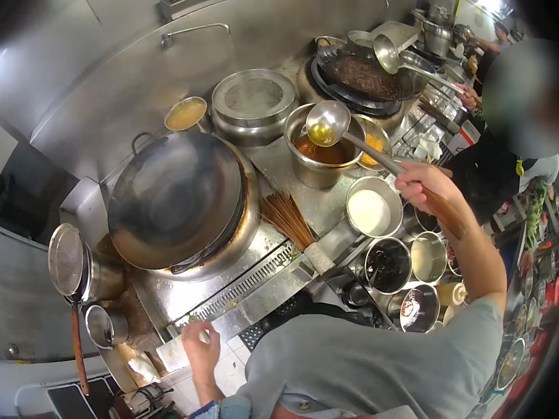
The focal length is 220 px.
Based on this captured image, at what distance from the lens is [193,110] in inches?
30.77

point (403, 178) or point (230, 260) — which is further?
point (230, 260)

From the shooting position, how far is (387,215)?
0.63 m

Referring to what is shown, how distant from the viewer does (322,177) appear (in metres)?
0.66

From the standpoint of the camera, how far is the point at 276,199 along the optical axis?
664 millimetres

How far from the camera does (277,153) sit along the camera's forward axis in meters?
0.77

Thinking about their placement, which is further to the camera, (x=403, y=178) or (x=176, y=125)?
(x=176, y=125)

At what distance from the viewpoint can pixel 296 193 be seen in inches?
27.96

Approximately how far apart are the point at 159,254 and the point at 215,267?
7.25 inches

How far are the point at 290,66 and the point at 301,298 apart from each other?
1.35 meters

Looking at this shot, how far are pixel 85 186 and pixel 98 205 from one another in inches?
6.04

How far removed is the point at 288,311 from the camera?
4.034ft

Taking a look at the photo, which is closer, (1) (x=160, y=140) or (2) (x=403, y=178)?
(2) (x=403, y=178)

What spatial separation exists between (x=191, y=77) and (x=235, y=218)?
0.66 meters

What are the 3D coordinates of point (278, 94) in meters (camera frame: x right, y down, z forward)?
(0.007, -0.440, 0.735)

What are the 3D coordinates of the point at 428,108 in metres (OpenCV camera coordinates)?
(0.754, -0.491, 0.785)

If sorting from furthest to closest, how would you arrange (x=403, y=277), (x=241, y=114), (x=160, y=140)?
(x=241, y=114) → (x=160, y=140) → (x=403, y=277)

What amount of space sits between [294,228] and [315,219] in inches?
3.51

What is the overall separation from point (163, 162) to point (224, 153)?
218mm

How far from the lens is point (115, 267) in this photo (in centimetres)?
57.7

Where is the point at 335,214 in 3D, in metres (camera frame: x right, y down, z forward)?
(0.182, 0.015, 0.685)

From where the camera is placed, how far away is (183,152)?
621 mm

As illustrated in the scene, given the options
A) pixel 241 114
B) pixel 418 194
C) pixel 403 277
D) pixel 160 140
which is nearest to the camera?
pixel 418 194
